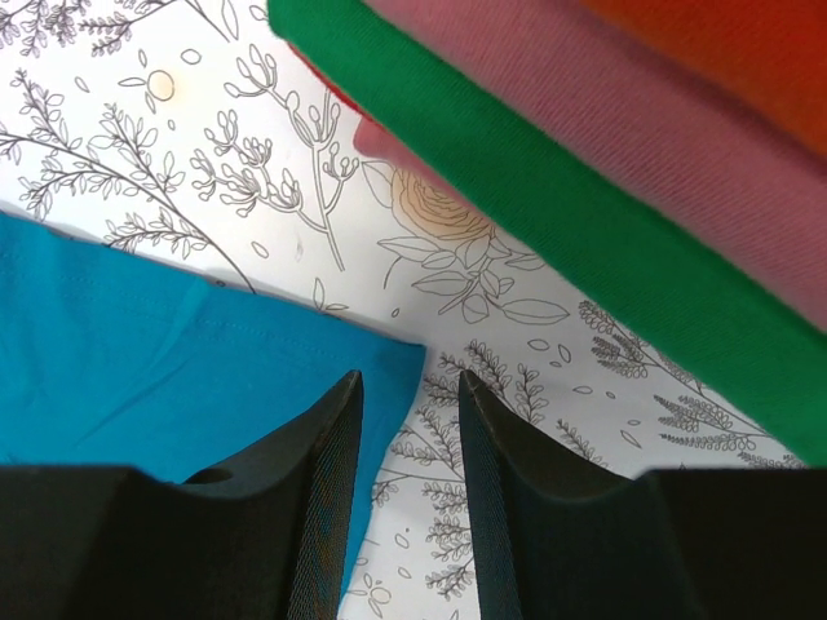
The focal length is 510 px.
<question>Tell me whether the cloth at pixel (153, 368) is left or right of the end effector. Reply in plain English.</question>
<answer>Left.</answer>
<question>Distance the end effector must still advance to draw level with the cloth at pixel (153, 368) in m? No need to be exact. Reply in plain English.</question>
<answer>Around 0.02 metres to go.</answer>
